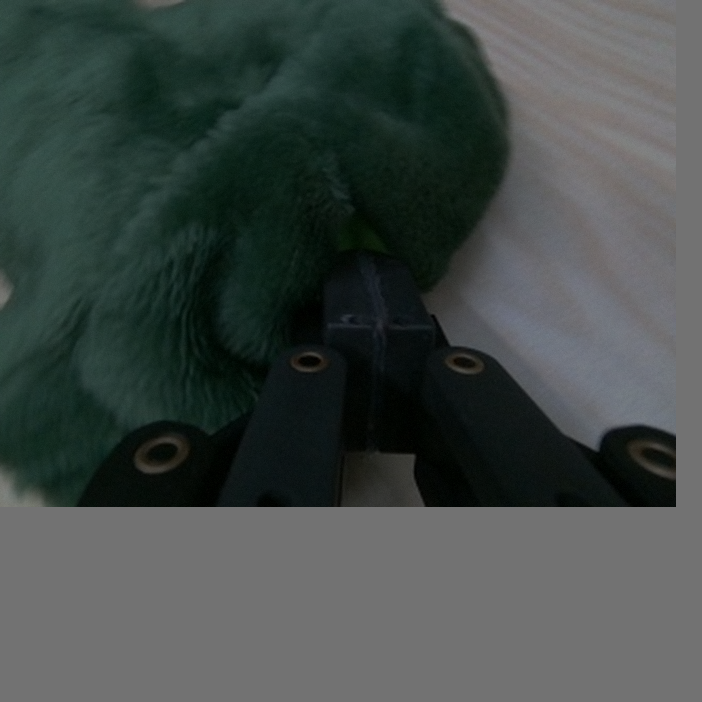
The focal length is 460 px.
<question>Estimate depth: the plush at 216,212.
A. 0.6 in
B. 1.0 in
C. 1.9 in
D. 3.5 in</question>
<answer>D</answer>
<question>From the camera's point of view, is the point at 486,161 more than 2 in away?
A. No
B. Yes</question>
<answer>B</answer>
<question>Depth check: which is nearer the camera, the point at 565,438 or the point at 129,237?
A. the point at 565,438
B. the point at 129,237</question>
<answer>A</answer>
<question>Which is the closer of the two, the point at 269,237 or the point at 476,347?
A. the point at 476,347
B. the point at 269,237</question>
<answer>B</answer>
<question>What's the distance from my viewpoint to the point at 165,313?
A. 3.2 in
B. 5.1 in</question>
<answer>A</answer>
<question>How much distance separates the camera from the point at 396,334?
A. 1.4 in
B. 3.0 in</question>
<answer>B</answer>
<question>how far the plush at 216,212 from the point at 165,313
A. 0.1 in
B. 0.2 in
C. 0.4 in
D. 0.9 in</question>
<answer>D</answer>
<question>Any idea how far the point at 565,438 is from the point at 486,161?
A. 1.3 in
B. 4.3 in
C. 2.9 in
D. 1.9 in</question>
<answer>C</answer>
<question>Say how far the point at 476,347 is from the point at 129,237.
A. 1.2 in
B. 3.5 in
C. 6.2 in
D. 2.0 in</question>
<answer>B</answer>
